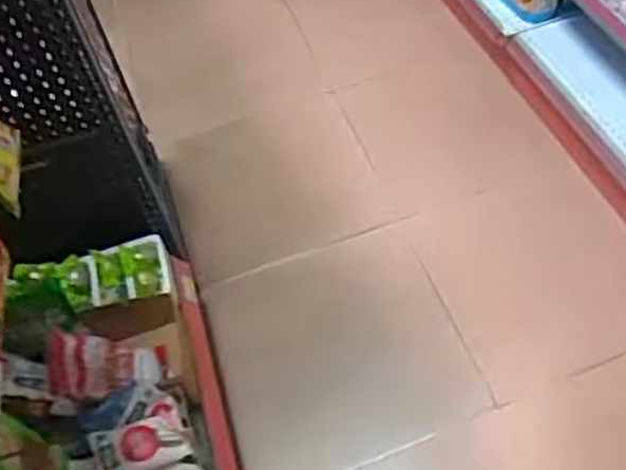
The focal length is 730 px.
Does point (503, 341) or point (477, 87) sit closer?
point (503, 341)

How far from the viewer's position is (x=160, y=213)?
1.470 metres

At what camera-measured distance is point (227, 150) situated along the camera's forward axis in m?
1.819

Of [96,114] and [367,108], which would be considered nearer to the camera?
[96,114]

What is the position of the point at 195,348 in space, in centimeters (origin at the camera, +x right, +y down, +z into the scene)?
(-20.3, 19.8, 136.9)

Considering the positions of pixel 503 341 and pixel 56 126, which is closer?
pixel 56 126

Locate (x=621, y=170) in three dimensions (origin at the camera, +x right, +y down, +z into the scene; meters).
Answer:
(0.689, -0.142, 1.554)

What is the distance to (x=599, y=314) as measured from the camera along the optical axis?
146.4 centimetres

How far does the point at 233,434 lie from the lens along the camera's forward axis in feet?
4.323

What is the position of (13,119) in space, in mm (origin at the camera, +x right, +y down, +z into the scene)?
(-477, -189, 1247)

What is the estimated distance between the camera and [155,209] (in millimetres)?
1457

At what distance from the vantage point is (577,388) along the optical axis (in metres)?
1.407

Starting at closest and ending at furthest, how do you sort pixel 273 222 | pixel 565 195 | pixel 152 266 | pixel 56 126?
1. pixel 56 126
2. pixel 152 266
3. pixel 565 195
4. pixel 273 222

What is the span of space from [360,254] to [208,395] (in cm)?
43.1

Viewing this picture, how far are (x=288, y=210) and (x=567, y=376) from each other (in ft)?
2.460

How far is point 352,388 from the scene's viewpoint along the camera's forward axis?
4.553ft

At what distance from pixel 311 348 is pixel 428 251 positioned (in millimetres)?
319

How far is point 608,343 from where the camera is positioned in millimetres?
1431

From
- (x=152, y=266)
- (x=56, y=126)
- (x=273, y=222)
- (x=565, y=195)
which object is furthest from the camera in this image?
(x=273, y=222)

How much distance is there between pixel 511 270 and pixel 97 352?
2.649ft

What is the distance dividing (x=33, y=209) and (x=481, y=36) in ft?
3.907

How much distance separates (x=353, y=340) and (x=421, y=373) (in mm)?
144

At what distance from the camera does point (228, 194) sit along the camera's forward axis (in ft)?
5.887
